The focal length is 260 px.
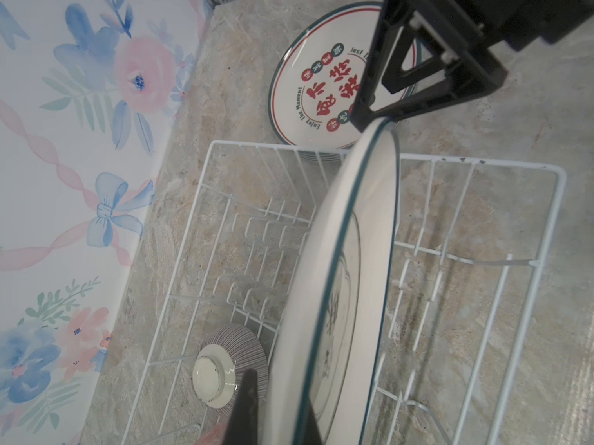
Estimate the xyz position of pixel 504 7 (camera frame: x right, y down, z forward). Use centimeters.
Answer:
(7.8, -7.7, 11.6)

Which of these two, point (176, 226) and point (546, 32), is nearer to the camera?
point (546, 32)

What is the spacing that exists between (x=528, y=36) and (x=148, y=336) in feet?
1.92

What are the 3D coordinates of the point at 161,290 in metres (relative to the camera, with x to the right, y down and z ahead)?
(-0.266, 0.125, 0.482)

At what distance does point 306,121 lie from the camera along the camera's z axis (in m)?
0.40

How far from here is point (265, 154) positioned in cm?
44.5

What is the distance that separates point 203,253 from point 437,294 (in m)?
0.35

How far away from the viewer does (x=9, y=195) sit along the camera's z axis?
14.33 inches

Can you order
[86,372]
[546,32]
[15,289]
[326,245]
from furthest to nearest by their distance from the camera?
[86,372], [15,289], [546,32], [326,245]

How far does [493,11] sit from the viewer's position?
0.12 meters

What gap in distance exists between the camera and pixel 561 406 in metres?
0.26

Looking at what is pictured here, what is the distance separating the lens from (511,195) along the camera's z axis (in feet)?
1.00

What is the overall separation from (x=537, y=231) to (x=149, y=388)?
1.958ft

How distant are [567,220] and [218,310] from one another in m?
0.43

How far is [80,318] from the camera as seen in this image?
48.0 centimetres

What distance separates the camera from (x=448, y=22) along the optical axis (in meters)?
0.12

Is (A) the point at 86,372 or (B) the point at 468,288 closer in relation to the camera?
(B) the point at 468,288
